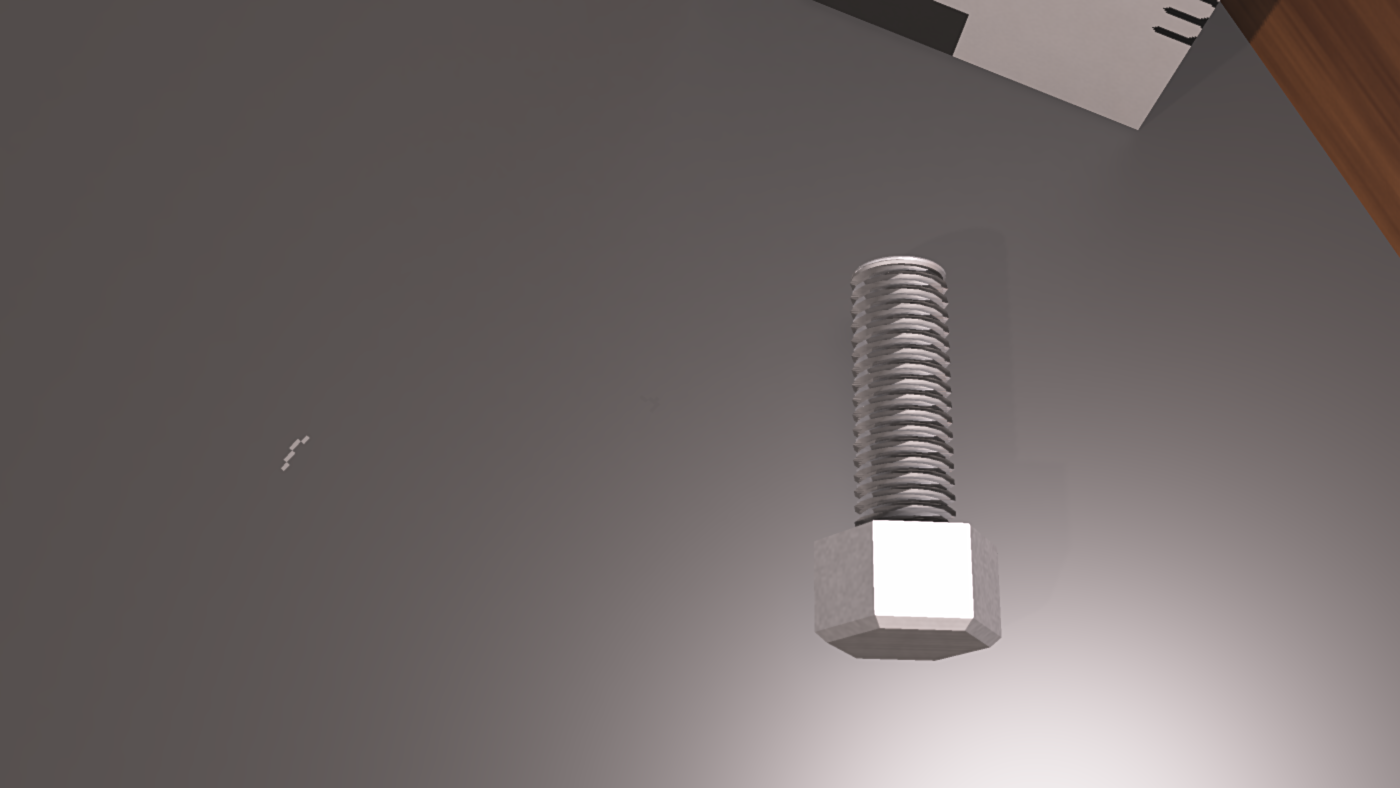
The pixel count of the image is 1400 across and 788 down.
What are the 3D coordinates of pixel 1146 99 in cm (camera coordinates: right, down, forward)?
(7.8, -5.1, 30.9)

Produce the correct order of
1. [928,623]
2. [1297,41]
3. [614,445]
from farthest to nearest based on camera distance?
[1297,41], [614,445], [928,623]

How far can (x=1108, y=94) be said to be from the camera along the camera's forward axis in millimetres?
312

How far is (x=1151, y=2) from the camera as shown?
28.5 cm

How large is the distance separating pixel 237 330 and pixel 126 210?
2.9cm

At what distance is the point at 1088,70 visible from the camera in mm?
308

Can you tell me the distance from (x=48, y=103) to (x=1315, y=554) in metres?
0.227

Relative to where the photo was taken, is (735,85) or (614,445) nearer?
(614,445)

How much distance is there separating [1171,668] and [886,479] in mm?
58

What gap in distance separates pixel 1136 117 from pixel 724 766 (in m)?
0.136

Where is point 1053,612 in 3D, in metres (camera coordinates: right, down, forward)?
(0.057, 0.035, 0.287)

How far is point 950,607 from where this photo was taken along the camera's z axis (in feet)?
0.852

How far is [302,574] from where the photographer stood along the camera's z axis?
27.9 centimetres

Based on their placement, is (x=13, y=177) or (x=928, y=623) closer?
(x=928, y=623)

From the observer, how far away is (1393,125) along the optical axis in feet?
0.983

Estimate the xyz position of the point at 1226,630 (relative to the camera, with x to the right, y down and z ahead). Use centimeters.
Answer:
(8.5, 3.8, 28.8)

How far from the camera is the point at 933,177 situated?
312mm

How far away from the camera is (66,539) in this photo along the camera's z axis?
0.914ft

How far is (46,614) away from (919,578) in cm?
13.4

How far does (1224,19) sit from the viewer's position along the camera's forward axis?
32.8cm

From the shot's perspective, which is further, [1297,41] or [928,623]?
[1297,41]

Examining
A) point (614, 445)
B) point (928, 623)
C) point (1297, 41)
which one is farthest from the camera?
point (1297, 41)

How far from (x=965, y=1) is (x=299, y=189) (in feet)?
0.388
